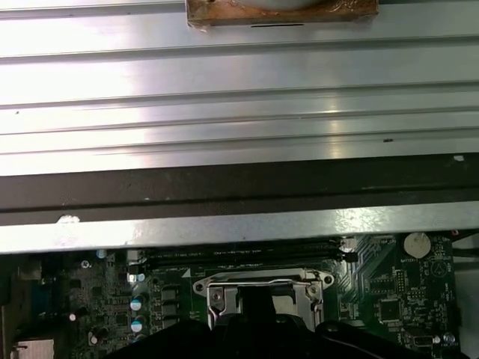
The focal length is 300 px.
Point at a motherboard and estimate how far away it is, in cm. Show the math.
Pixel: (386, 286)
Opposite edges: (35, 296), (455, 295)
Apparent span = √((455 − 35)² + (296 − 295)²) = 420 px
Real span ≈ 30.3 cm
Distance = focal length × real span / apparent span = 300 × 30.3 / 420 = 21.6 cm
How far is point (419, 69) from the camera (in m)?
0.25
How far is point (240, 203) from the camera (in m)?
0.07
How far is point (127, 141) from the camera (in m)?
0.25
